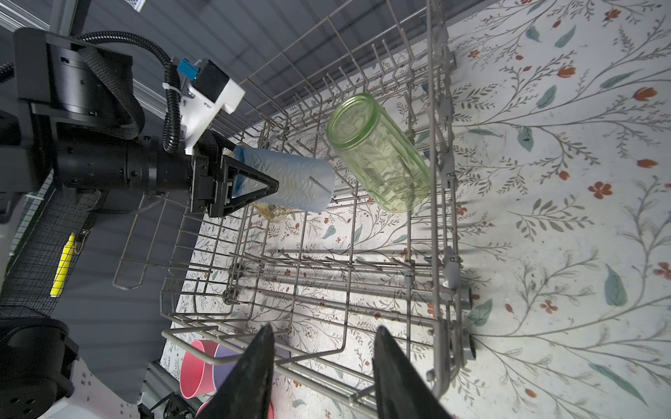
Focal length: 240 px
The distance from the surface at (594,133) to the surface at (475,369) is 0.275 m.
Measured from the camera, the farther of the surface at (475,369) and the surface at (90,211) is the surface at (90,211).
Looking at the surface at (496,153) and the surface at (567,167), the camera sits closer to the surface at (567,167).
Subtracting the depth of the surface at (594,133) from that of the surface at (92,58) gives -0.075 m.
